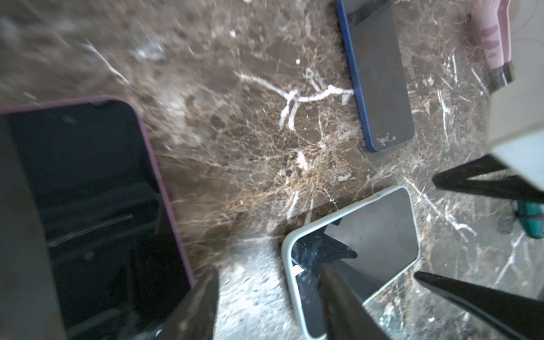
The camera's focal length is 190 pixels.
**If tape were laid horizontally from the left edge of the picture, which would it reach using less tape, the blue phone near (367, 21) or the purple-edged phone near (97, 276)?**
the purple-edged phone

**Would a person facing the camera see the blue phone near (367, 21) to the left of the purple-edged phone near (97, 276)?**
yes

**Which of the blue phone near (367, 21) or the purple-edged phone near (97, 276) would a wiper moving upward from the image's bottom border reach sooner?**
the purple-edged phone

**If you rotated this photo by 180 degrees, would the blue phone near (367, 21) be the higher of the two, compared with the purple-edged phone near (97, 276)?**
no

